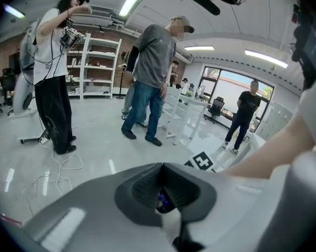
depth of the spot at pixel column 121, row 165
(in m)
0.81
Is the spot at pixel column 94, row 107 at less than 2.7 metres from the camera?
yes
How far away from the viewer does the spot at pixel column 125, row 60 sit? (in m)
2.30
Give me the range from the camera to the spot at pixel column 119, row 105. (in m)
2.31
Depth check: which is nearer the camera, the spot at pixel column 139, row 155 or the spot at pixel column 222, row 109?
spot at pixel column 139, row 155
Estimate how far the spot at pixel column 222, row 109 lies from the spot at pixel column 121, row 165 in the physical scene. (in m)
4.31
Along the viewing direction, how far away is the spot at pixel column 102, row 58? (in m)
2.04
